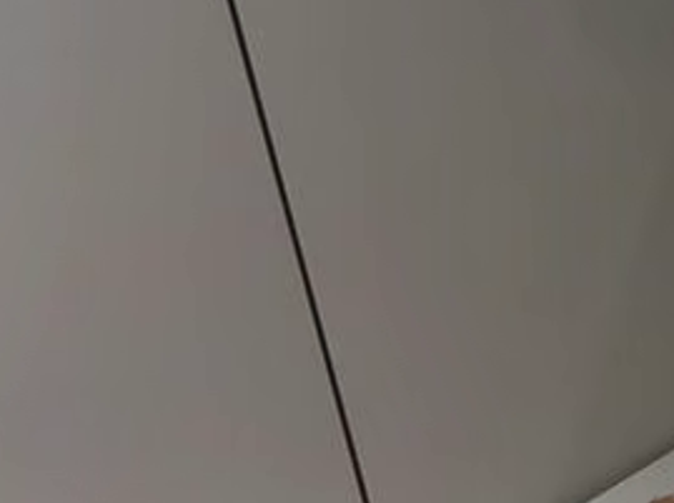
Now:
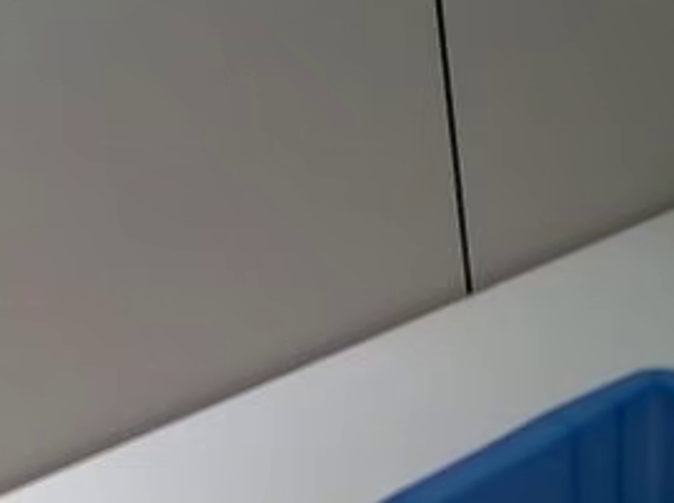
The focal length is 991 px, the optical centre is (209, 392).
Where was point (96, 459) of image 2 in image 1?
out of view
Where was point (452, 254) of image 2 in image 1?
out of view
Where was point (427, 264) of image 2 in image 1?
out of view
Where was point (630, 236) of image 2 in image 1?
out of view
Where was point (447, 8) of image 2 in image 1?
[333, 352]
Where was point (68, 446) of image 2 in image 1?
out of view
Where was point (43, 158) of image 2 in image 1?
out of view
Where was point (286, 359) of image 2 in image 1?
out of view
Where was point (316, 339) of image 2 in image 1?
out of view
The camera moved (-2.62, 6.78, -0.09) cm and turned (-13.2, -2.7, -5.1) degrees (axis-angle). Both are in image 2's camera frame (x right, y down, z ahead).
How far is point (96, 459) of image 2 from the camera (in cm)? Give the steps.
Same point in image 1: out of view, so can't triangulate
Depth by eye ≈ 53.2 cm
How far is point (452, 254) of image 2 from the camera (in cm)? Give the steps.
Same point in image 1: out of view, so can't triangulate
Depth by eye ≈ 60.5 cm
